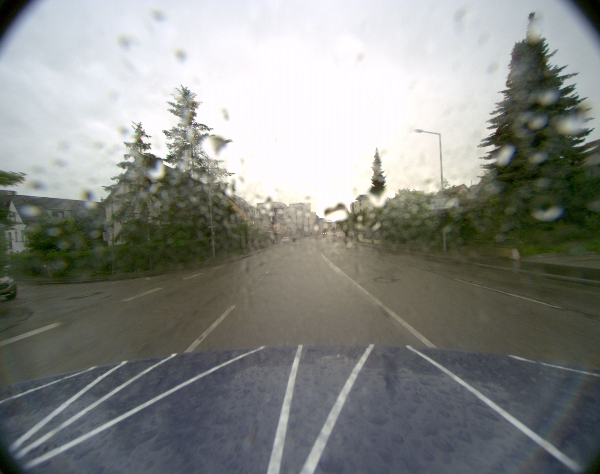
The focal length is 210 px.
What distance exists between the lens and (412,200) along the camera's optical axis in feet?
76.4

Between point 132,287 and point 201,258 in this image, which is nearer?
point 132,287

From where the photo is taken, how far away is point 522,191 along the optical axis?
51.4 ft

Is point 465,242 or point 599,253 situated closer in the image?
point 599,253

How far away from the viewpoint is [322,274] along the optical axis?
933cm

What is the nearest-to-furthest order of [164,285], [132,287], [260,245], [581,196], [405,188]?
1. [164,285]
2. [132,287]
3. [581,196]
4. [260,245]
5. [405,188]

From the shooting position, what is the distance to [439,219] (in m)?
16.0

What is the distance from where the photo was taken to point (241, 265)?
1366 centimetres

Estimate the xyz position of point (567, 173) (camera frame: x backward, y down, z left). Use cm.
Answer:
(-1441, -452, -1819)

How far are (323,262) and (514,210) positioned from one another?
50.4 ft

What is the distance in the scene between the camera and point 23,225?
8.20 metres

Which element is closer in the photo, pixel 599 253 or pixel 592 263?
pixel 592 263

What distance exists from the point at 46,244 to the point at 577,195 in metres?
42.5

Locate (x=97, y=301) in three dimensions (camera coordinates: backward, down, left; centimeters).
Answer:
(-686, 203, 662)

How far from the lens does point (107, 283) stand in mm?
12400

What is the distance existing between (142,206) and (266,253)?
11.3 meters

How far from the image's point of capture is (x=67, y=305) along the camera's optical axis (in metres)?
6.88

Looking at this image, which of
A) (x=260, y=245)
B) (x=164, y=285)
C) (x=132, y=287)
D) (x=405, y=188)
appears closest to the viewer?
(x=164, y=285)

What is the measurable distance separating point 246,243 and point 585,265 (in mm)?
23379

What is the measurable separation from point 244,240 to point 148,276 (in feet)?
37.9

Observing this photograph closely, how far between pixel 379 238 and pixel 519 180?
1466 cm

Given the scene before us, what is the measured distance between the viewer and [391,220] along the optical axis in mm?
24405

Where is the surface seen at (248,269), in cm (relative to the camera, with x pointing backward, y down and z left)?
(-1196, 168, 296)
